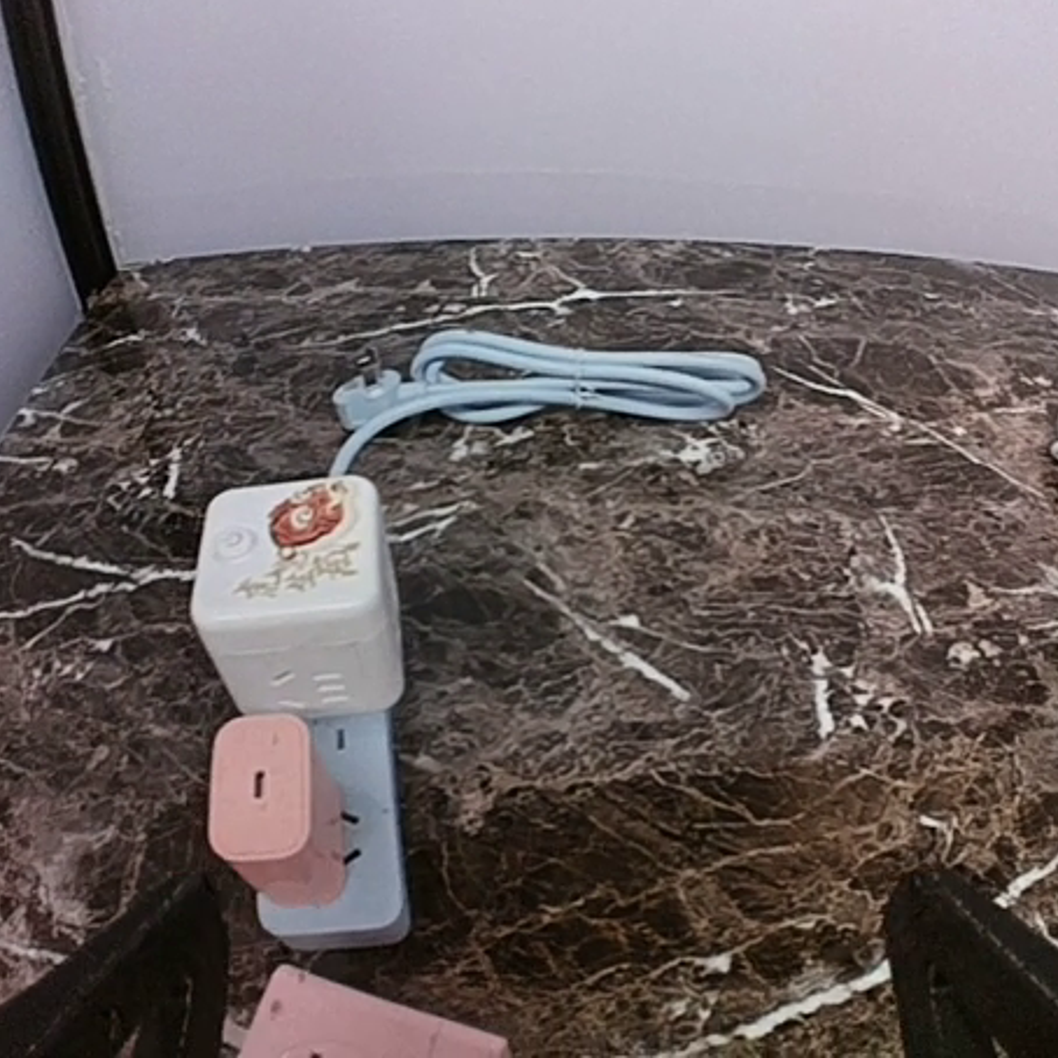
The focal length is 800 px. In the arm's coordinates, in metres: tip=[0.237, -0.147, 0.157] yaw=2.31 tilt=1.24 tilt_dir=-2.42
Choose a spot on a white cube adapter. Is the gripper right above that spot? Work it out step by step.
White cube adapter: at (297, 590)
Going straight down, the gripper lands: below the image
Error right in the image: about -0.070 m
Error up in the image: about 0.109 m
Image right, in the arm's axes = (cos(yaw), sin(yaw)) = (cos(2.31), sin(2.31)) = (-0.674, 0.739)
Image up, in the arm's axes = (-sin(yaw), cos(yaw)) = (-0.739, -0.674)
Move = error right * image right + error up * image up = -0.070 * (-0.674, 0.739) + 0.109 * (-0.739, -0.674) = (-0.033, -0.125) m
Goal = tip + move = (0.237, -0.147) + (-0.033, -0.125) = (0.204, -0.272) m
Distance to move = sqrt((-0.033)^2 + (-0.125)^2) = 0.129 m
Lined up (within 0.02 m)? 0.129 >= 0.02, so no
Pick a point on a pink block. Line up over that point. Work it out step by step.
Pink block: at (276, 826)
Going straight down, the gripper lands: below the image
Error right in the image: about -0.068 m
Error up in the image: about 0.046 m
Image right, in the arm's axes = (cos(yaw), sin(yaw)) = (cos(2.31), sin(2.31)) = (-0.674, 0.739)
Image up, in the arm's axes = (-sin(yaw), cos(yaw)) = (-0.739, -0.674)
Move = error right * image right + error up * image up = -0.068 * (-0.674, 0.739) + 0.046 * (-0.739, -0.674) = (0.012, -0.081) m
Goal = tip + move = (0.237, -0.147) + (0.012, -0.081) = (0.249, -0.228) m
Distance to move = sqrt(0.012^2 + (-0.081)^2) = 0.082 m
Lined up before moving (within 0.02 m)? 0.082 >= 0.02, so no
